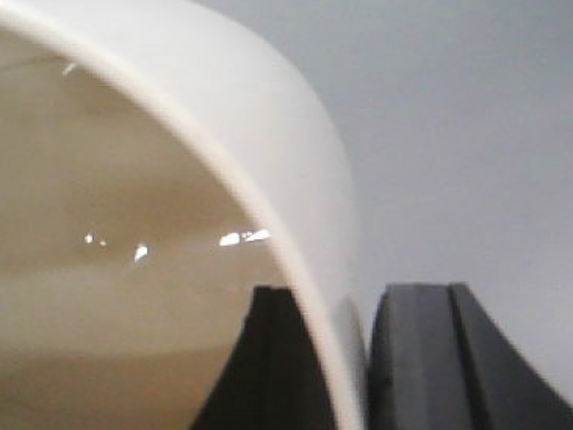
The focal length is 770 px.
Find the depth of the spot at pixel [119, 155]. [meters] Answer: Maybe 0.171 m.
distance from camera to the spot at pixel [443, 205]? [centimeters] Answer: It's 114.9 cm away.
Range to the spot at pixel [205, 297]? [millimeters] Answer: Its depth is about 177 mm.
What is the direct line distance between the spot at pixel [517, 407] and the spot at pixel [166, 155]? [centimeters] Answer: They're about 10.5 cm apart.
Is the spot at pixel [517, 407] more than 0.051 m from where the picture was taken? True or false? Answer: True
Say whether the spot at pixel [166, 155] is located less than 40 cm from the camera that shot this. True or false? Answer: True
